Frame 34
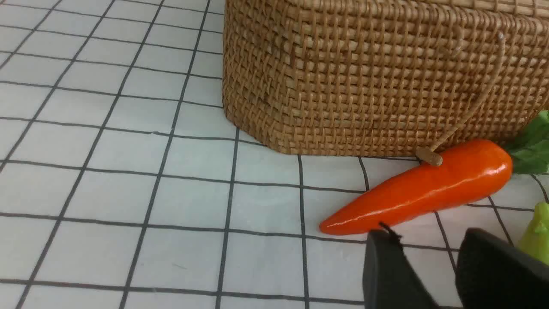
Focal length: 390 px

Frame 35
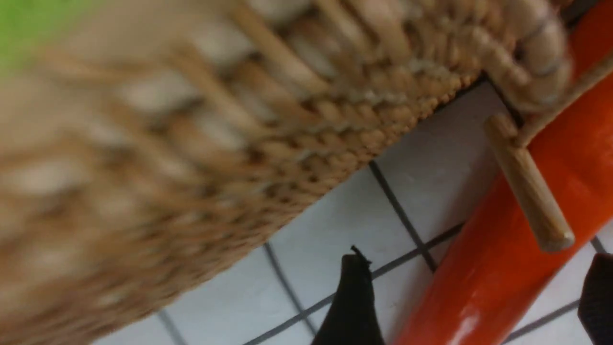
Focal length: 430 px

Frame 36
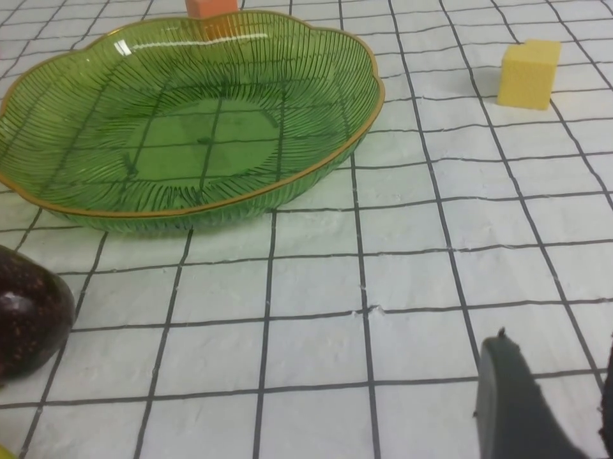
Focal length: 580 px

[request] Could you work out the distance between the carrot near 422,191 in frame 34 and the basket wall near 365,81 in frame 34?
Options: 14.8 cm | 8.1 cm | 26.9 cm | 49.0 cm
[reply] 8.1 cm
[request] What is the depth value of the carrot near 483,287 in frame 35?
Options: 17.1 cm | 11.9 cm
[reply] 11.9 cm
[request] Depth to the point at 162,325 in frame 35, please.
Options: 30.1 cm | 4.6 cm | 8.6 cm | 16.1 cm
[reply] 16.1 cm
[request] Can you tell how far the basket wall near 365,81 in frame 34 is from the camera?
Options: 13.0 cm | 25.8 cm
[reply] 25.8 cm
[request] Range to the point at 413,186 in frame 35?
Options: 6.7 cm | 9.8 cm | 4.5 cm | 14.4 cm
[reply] 14.4 cm
